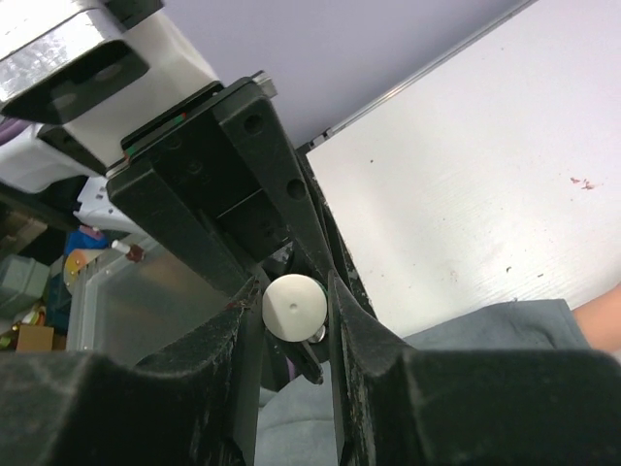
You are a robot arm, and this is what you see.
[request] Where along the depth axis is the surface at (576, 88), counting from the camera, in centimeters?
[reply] Around 48 cm.
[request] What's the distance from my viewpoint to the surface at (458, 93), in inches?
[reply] Around 23 in.
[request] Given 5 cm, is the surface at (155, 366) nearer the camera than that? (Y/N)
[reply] N.
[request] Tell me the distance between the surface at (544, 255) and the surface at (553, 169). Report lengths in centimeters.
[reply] Around 11 cm.
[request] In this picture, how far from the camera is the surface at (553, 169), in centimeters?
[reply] Around 45 cm.
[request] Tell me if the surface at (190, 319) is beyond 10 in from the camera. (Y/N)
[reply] Y.
